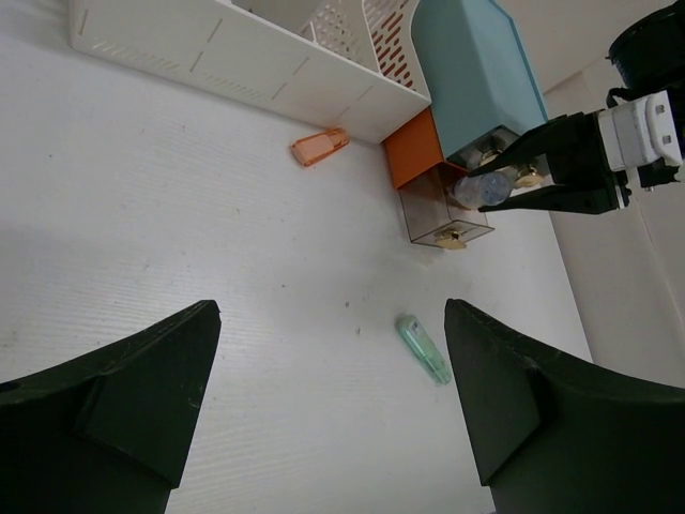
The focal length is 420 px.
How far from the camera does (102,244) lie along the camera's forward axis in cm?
27.2

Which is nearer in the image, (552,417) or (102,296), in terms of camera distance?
(552,417)

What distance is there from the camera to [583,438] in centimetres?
6.3

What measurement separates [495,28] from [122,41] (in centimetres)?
41.9

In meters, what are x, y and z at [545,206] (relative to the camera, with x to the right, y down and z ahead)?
(0.178, -0.051, 0.372)

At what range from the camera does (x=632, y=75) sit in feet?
1.169

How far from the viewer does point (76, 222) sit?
266mm

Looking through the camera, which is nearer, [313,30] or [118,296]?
[118,296]

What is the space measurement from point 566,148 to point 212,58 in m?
0.308

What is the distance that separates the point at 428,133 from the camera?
0.469 metres

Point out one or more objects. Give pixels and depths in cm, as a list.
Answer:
- drawer (429, 220): 46.8 cm

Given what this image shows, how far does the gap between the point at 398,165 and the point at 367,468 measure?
1.080 ft

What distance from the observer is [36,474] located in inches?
2.53

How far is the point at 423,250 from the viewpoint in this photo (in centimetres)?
50.7

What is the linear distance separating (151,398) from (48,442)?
34 millimetres

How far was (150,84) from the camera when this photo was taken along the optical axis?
33.6cm

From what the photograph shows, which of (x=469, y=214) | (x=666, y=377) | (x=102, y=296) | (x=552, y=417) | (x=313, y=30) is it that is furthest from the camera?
(x=666, y=377)

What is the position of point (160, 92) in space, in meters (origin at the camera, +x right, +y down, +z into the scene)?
(-0.151, -0.139, 0.339)
